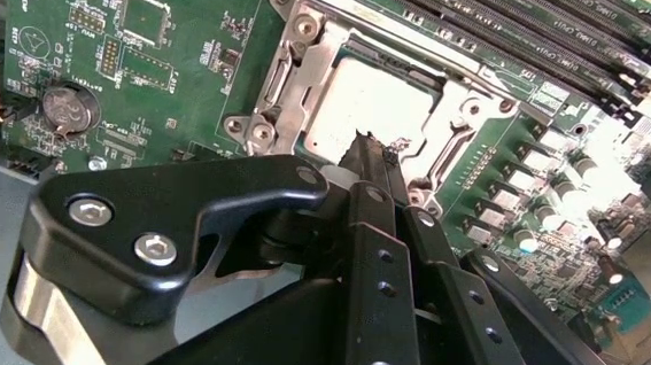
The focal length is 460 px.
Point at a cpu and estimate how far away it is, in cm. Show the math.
Pixel: (372, 106)
Endpoints: (321, 98), (418, 146)
Apparent size = sqrt((418 - 321)^2 + (146 - 98)^2) = 108 px
Actual size: about 4.3 cm
Depth = focal length * actual size / apparent size = 460 * 4.3 / 108 = 18.3 cm
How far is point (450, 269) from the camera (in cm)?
10.0
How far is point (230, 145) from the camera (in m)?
0.196
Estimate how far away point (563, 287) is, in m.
0.223
